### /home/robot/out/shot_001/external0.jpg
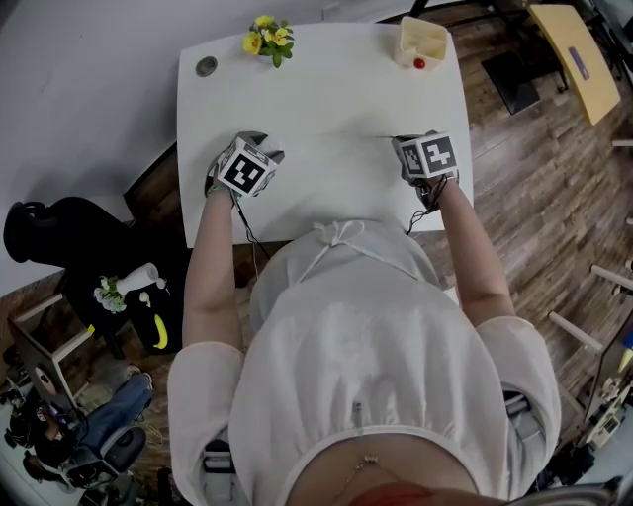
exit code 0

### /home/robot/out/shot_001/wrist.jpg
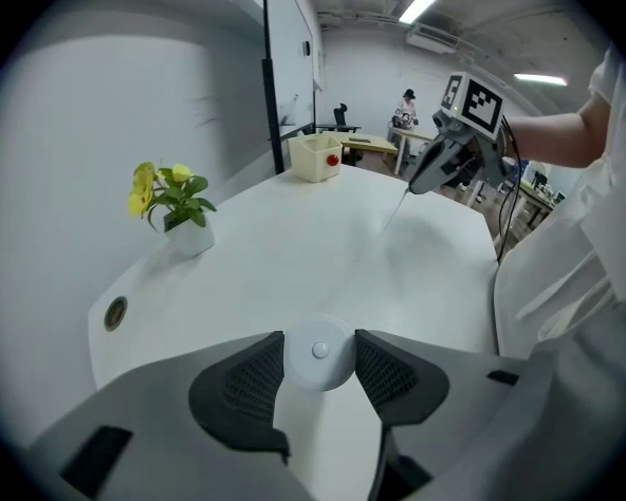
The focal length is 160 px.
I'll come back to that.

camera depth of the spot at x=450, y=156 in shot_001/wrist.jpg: 6 in
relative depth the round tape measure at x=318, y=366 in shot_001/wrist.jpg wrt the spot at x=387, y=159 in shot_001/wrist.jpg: -105 in
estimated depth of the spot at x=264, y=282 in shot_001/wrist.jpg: 8 in
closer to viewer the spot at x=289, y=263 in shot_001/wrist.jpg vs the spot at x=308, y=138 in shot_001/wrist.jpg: the spot at x=289, y=263 in shot_001/wrist.jpg
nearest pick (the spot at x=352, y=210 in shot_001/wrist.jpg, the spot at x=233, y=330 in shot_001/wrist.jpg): the spot at x=233, y=330 in shot_001/wrist.jpg
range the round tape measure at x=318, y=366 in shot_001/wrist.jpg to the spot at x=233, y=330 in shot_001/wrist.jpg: 5 in
